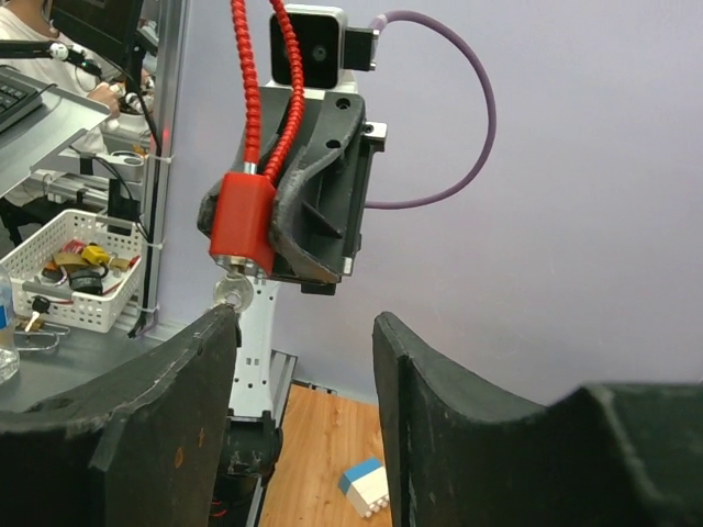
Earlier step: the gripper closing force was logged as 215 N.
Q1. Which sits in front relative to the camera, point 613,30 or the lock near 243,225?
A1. the lock near 243,225

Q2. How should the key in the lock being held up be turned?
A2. Gently, gripping its head squarely

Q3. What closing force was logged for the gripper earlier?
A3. 215 N

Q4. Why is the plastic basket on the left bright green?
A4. The basket isn't green; it is white.

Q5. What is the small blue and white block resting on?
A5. The wood-look floor

